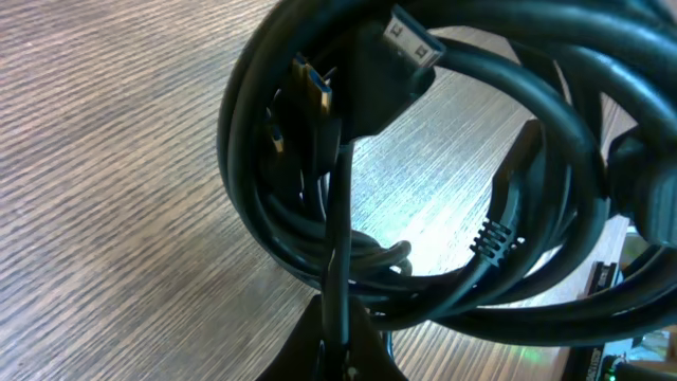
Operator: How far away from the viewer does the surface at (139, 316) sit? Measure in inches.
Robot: 5.2
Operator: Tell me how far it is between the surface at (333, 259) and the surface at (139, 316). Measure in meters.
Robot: 0.092
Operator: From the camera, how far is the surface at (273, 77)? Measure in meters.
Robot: 0.071
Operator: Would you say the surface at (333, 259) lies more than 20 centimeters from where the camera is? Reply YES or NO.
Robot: NO
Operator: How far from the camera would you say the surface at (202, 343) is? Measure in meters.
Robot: 0.144
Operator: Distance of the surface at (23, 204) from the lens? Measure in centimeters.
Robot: 11.4
